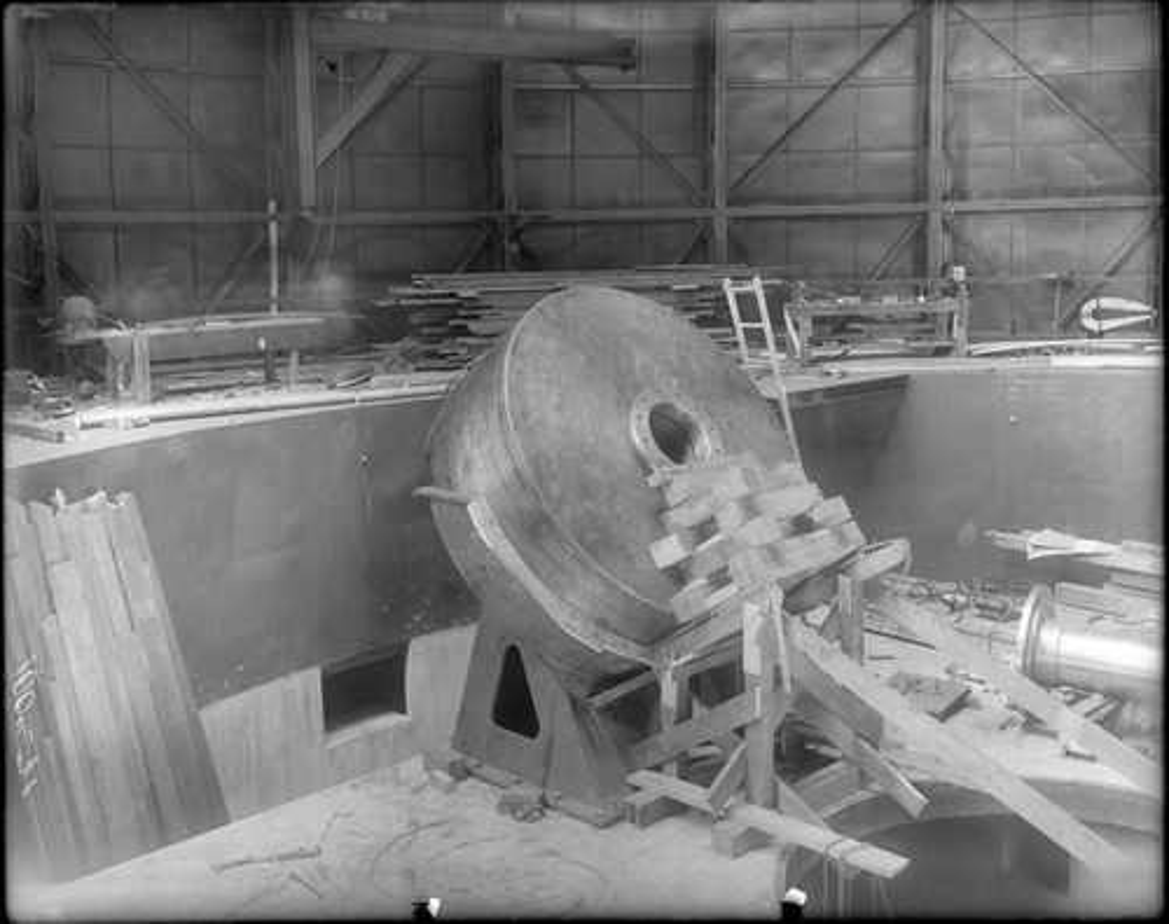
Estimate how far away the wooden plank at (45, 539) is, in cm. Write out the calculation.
Opposite edges: (38, 501), (56, 564)
Physical span: about 28.1 cm
Apparent span = sqrt((56 - 38)^2 + (564 - 501)^2) = 66 px
Focal length: about 1410 px
Distance from the camera = focal length * physical span / apparent span = 1410 * 28.1 / 66 = 600.3 cm
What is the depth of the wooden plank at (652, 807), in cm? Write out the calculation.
Opposite edges: (624, 820), (673, 799)
Physical span: about 25.5 cm
Apparent span = sqrt((673 - 624)^2 + (820 - 799)^2) = 53 px
Distance from the camera = focal length * physical span / apparent span = 1410 * 25.5 / 53 = 678.4 cm
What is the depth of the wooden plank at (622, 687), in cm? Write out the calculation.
Opposite edges: (590, 705), (656, 674)
Physical span: about 35.0 cm
Apparent span = sqrt((656 - 590)^2 + (705 - 674)^2) = 73 px
Distance from the camera = focal length * physical span / apparent span = 1410 * 35.0 / 73 = 676.0 cm
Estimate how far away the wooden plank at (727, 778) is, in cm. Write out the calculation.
Opposite edges: (746, 746), (709, 806)
Physical span: about 31.7 cm
Apparent span = sqrt((746 - 709)^2 + (806 - 746)^2) = 70 px
Distance from the camera = focal length * physical span / apparent span = 1410 * 31.7 / 70 = 638.5 cm
